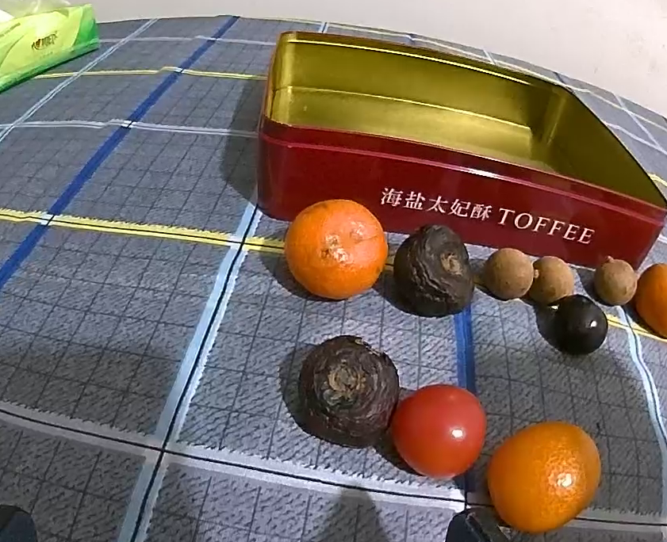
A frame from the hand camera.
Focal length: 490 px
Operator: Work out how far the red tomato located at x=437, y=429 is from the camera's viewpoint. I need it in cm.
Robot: 14.0 cm
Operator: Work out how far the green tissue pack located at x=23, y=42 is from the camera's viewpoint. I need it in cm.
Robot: 35.2 cm
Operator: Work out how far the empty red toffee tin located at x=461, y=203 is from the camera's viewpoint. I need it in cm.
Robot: 23.2 cm
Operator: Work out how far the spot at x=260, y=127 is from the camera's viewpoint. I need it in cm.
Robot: 21.6 cm
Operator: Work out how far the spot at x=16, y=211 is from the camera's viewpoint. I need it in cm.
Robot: 22.6 cm
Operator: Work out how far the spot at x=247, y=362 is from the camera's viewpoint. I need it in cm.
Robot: 17.6 cm
